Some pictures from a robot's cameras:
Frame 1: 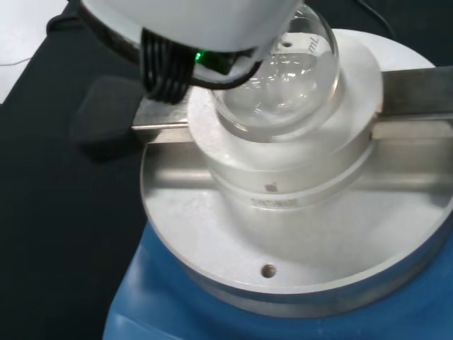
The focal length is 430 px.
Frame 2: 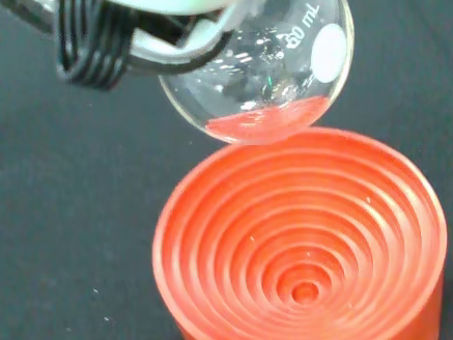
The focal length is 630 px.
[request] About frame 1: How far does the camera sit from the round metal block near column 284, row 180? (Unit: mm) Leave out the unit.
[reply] 160
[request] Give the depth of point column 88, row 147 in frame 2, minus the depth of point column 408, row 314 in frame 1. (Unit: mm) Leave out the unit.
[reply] 164
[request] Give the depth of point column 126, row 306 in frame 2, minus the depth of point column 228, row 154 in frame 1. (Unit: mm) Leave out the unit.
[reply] 102
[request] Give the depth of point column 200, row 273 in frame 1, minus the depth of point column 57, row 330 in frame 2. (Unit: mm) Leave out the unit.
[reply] -96
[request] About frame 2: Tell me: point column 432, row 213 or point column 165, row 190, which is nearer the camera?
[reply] point column 432, row 213
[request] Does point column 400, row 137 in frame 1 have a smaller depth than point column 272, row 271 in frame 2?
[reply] Yes.
